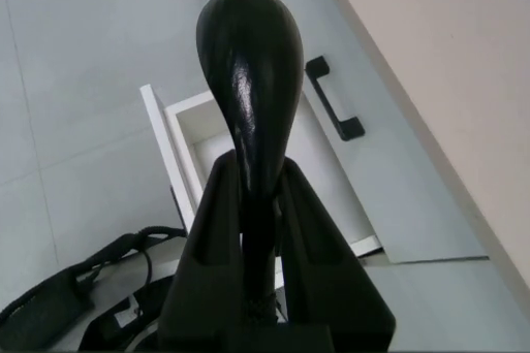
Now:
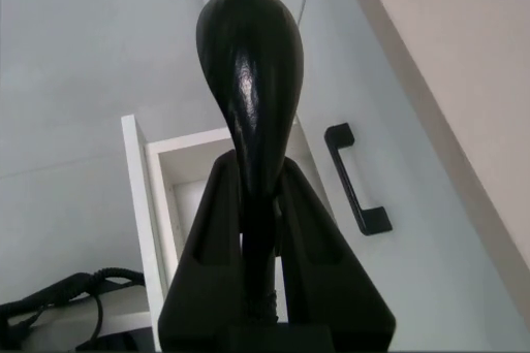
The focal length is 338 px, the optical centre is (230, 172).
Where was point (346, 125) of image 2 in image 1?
[321, 57]
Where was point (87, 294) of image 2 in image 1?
[135, 250]
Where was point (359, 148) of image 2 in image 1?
[334, 75]
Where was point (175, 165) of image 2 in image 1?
[191, 125]
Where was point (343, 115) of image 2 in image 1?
[318, 49]
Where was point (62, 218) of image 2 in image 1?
[101, 195]
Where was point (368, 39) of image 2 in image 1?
out of view
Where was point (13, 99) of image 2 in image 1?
[39, 97]
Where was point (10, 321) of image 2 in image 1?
[78, 278]
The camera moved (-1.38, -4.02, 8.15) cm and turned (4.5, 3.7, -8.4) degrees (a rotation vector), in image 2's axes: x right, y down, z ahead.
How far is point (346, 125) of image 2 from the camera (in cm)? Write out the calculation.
Match in image 1: (321, 57)
Lens distortion: small
With the camera's turn undone = (321, 57) rotated by (-4.5, -3.7, 8.4) degrees = (310, 100)
Shift in x = 310 − 346 = -36 px
Pixels from centre = 310 − 230 = 80 px
Depth = (focal length × move right − pixels from centre × move ahead) / shift = (338 × (-1.38) − 80 × 8.15) / (-36) = (-466.44 − 652) / (-36) = -1118.44 / (-36) = 31.1 cm
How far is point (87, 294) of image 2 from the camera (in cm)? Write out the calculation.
Match in image 1: (135, 250)
Lens distortion: small
With the camera's turn undone = (135, 250) rotated by (-4.5, -3.7, 8.4) degrees = (96, 263)
Shift in y = 263 − 294 = -31 px
Pixels from centre = 263 − 172 = 91 px
Depth = (focal length × move down − pixels from centre × move ahead) / shift = (338 × (-4.02) − 91 × 8.15) / (-31) = (-1358.76 − 741.65) / (-31) = -2100.41 / (-31) = 67.8 cm
